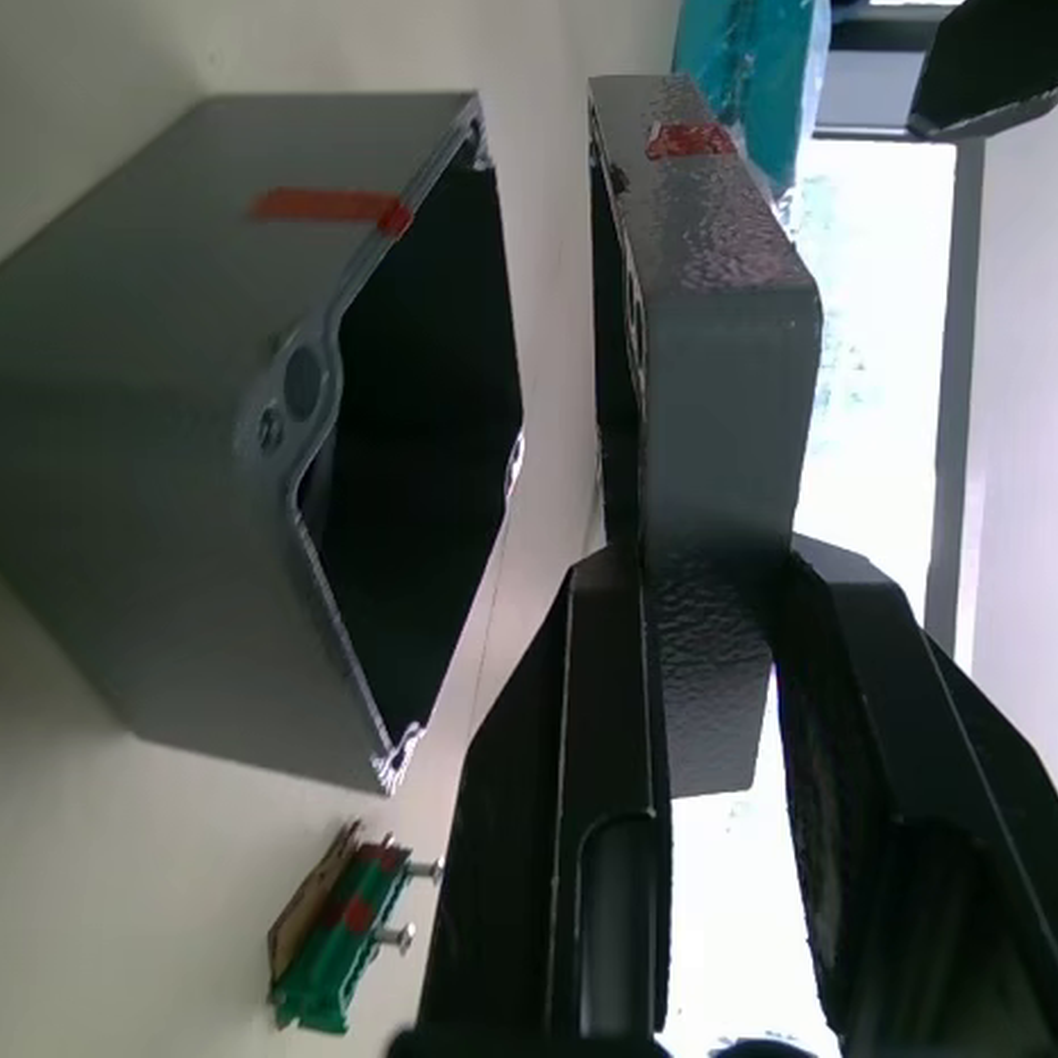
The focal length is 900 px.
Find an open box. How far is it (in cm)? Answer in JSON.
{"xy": [173, 468], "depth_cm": 8.3}
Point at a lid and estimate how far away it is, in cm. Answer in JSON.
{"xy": [707, 309], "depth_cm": 7.6}
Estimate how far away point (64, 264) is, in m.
0.10
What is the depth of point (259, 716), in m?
0.12
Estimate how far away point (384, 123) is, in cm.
12.0
